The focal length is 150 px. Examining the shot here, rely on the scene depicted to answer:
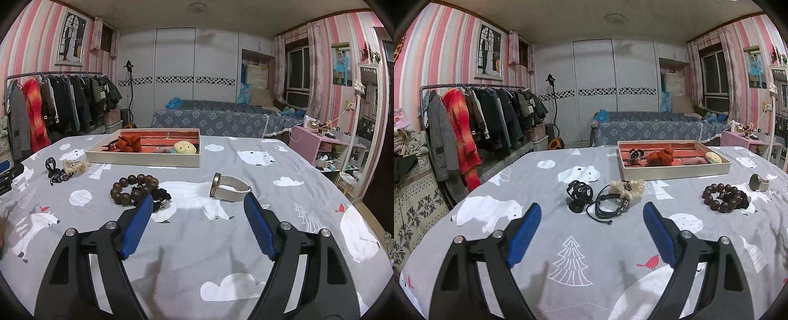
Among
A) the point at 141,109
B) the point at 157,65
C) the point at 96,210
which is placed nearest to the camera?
the point at 96,210

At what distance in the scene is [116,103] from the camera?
235.5cm

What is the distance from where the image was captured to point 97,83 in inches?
70.74

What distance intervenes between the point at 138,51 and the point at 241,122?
10.103 feet

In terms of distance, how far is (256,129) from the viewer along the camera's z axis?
5.299ft

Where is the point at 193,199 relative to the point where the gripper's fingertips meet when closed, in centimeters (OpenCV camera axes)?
(-0.7, 3.8, 12.8)

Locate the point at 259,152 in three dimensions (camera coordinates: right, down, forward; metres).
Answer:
(0.194, -0.012, 0.445)

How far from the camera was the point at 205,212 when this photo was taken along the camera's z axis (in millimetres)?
227

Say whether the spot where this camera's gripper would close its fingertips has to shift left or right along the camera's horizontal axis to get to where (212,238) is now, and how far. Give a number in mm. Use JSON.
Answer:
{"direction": "right", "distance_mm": 20}

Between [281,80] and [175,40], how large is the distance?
2555 mm

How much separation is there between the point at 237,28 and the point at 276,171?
389.4 centimetres

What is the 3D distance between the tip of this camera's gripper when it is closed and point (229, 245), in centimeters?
9.4

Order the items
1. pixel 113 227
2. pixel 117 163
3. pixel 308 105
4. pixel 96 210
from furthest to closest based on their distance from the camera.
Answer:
pixel 308 105 → pixel 117 163 → pixel 96 210 → pixel 113 227

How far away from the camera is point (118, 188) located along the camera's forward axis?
0.848ft

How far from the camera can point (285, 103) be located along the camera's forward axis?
279.6cm

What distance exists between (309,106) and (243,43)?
2208 mm

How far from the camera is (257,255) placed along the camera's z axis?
146 millimetres

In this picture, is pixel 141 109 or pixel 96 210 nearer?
pixel 96 210

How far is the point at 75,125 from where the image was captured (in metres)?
1.403

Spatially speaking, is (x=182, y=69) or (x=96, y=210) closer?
(x=96, y=210)

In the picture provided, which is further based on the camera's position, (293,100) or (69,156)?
(293,100)

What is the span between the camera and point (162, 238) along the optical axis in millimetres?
177

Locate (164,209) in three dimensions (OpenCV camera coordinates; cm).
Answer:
(-5.2, 8.5, 23.1)

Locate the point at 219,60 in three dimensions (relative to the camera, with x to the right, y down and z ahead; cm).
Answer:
(51.9, -220.0, 297.8)

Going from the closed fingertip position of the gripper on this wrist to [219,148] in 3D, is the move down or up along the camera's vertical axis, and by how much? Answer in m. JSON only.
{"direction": "up", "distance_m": 0.064}

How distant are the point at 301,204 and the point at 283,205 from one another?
4.1 centimetres

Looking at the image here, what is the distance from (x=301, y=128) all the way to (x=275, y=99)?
2021 mm
